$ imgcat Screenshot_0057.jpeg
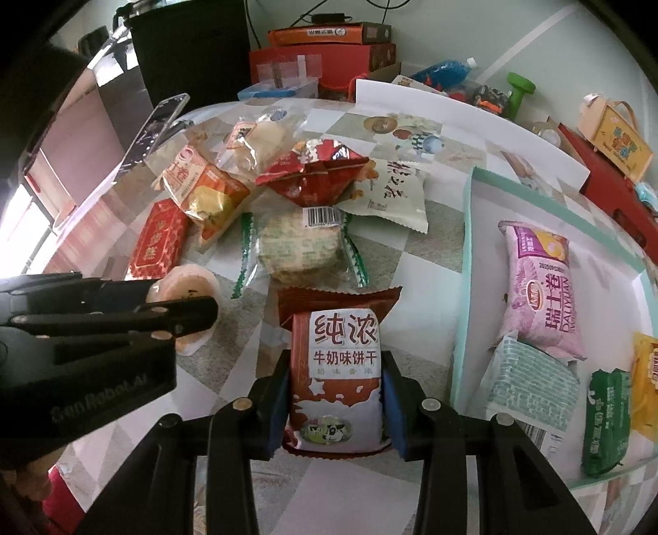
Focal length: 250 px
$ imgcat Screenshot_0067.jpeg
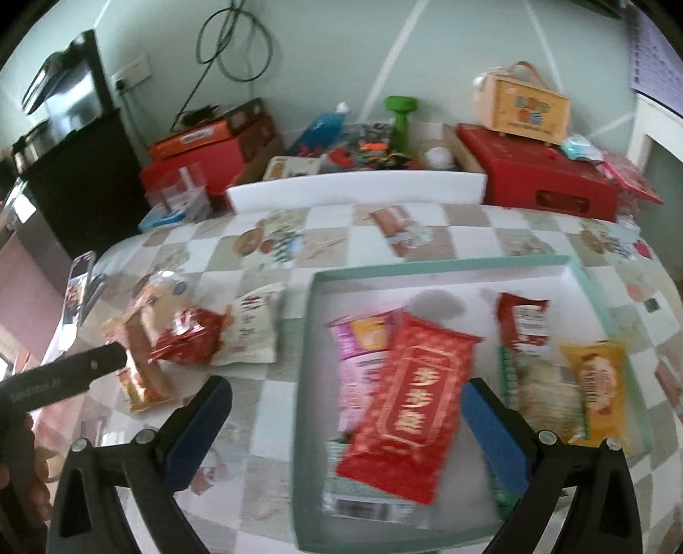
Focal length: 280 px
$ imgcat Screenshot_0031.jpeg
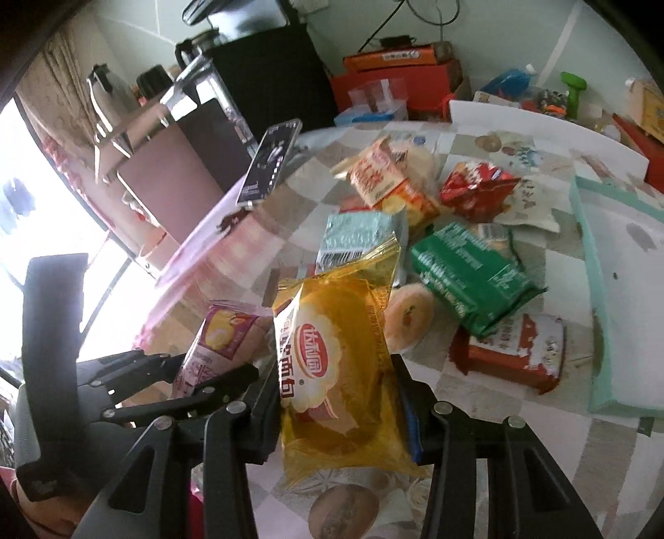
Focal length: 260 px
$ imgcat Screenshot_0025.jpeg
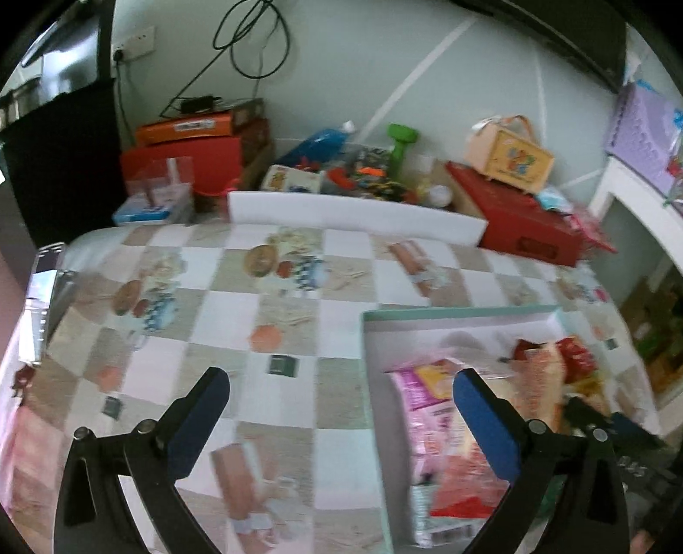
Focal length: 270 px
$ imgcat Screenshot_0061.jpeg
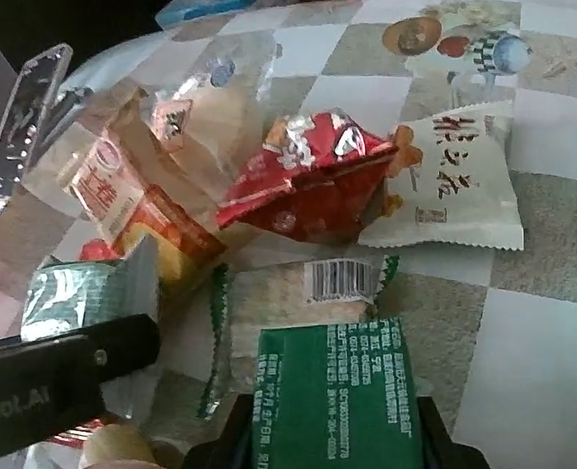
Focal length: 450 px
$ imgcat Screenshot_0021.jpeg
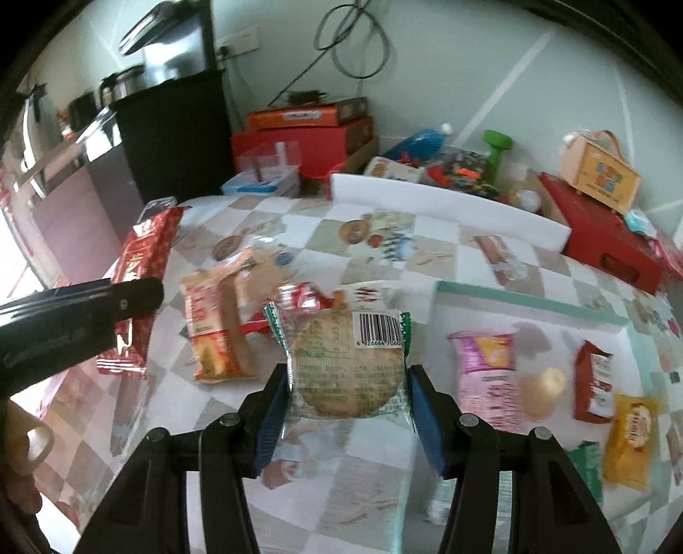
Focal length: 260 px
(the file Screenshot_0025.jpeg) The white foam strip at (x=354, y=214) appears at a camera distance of 37.3 centimeters.
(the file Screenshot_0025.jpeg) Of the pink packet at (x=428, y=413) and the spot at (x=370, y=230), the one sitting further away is the spot at (x=370, y=230).
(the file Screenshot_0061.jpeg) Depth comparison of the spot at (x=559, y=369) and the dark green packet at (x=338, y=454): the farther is the spot at (x=559, y=369).
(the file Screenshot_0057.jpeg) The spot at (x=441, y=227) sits 17.5 centimeters from the camera.
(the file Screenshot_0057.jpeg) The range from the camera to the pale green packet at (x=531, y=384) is 8.8 centimeters.
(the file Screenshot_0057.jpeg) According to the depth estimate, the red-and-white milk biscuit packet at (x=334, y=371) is 9.9 centimeters from the camera.
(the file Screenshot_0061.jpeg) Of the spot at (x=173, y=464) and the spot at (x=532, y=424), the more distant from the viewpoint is the spot at (x=173, y=464).
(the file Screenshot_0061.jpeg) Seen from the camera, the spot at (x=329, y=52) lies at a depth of 29.0 centimeters.
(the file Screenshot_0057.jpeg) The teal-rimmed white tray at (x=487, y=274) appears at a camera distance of 15.0 centimeters.
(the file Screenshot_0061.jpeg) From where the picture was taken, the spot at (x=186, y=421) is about 16.4 centimeters away.
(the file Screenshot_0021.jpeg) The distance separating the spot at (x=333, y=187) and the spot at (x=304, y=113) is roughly 20.9 centimeters.
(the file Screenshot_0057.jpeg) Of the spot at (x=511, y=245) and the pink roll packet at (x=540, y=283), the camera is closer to the pink roll packet at (x=540, y=283).
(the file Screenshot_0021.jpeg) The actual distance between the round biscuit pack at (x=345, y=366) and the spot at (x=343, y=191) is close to 36.0 centimeters.
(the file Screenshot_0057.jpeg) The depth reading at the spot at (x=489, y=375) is 10.5 centimeters.
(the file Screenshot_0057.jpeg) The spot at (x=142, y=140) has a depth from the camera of 23.8 centimeters.
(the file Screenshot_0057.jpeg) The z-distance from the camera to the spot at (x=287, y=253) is 14.2 centimeters.
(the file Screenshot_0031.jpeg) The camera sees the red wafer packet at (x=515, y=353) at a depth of 11.6 centimeters.
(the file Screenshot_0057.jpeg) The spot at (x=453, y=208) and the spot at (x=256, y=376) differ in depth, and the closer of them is the spot at (x=256, y=376).
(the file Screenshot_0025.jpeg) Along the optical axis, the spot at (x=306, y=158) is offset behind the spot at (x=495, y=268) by 14.9 centimeters.
